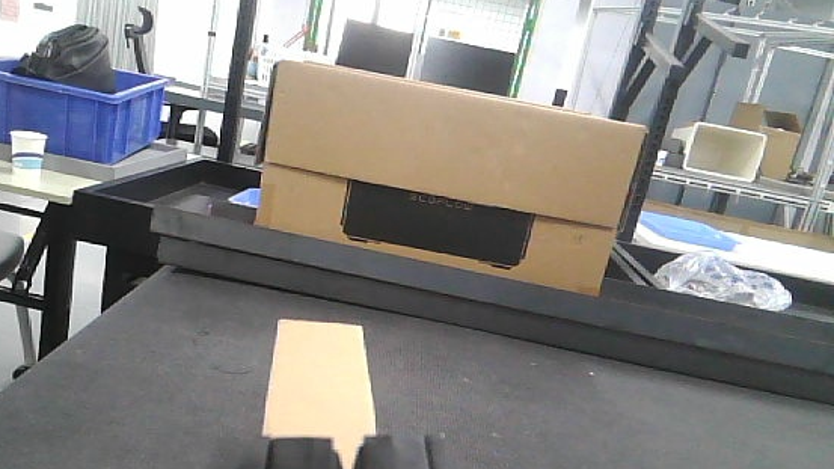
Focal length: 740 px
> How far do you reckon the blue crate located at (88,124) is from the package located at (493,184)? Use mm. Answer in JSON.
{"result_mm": 970}
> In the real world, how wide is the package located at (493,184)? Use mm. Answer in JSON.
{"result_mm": 214}
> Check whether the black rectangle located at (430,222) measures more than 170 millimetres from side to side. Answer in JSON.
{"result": false}
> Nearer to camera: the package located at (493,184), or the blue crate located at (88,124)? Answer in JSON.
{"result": "package"}
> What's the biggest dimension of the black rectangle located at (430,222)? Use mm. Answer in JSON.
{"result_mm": 237}
